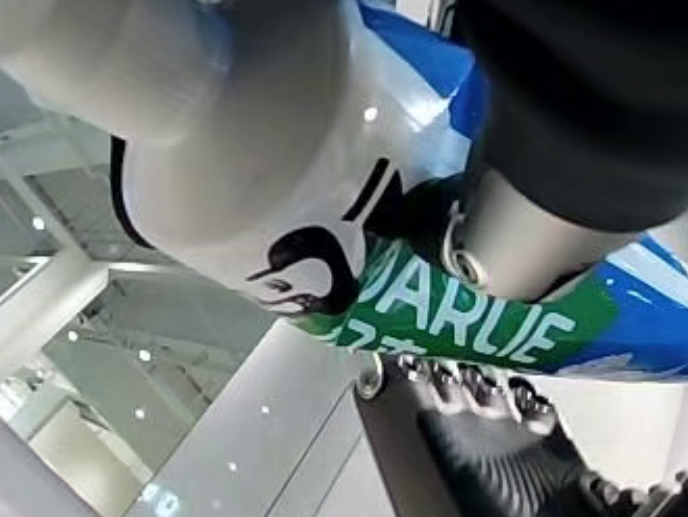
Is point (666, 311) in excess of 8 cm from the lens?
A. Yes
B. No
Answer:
A
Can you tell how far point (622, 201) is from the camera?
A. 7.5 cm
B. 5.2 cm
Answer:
A
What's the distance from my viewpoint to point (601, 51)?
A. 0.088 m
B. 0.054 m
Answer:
B
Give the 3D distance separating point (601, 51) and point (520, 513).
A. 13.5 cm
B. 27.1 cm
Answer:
A
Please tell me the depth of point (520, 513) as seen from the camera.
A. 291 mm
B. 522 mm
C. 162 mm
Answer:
C
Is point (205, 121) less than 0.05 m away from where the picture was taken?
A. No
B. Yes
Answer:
A
